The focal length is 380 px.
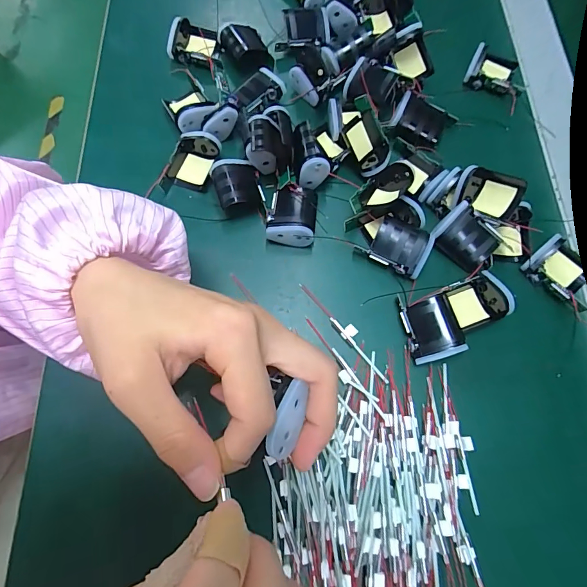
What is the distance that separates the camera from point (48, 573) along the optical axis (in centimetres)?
23.1

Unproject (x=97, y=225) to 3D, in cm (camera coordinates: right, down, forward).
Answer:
(-9.6, -3.3, 18.8)

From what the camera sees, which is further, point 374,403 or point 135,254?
point 374,403

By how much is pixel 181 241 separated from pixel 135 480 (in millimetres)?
174

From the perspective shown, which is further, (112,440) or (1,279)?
(112,440)

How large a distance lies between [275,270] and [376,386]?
0.123 meters

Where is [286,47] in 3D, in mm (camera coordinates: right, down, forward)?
(-7, -228, 357)

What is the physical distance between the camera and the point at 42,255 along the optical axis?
0.174 meters

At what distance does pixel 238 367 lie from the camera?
15.2cm

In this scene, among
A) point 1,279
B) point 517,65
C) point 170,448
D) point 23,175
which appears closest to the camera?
point 170,448

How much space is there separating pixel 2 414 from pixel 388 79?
37.5 cm

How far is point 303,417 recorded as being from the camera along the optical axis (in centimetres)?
18.2

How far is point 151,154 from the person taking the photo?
38.4 centimetres

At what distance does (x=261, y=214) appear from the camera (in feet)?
1.021

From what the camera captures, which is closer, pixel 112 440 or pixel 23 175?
pixel 23 175

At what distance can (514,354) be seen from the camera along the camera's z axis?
0.921 feet

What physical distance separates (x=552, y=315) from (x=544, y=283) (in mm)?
25

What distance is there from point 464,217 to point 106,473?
1.018ft

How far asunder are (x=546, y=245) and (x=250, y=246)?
8.81 inches

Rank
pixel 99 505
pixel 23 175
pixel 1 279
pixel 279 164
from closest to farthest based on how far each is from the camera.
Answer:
pixel 1 279 < pixel 23 175 < pixel 99 505 < pixel 279 164

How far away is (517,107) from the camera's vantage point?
0.341m

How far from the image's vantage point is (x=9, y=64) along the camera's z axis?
52.49 inches

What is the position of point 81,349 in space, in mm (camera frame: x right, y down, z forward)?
(-105, 28, 191)
